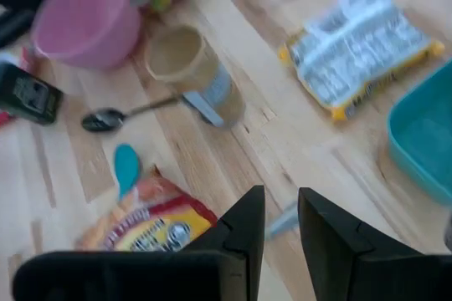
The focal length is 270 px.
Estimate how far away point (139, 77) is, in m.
0.40
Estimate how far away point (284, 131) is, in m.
0.31
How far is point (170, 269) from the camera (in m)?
0.03
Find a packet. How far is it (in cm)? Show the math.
Location: (360, 45)
Edge pixels: (305, 87), (405, 16)
Size in the image = √((405 - 305)² + (87 - 16)²) = 123 px
Real size ≈ 11.9 cm
Depth = focal length × real size / size in the image = 270 × 11.9 / 123 = 26.1 cm
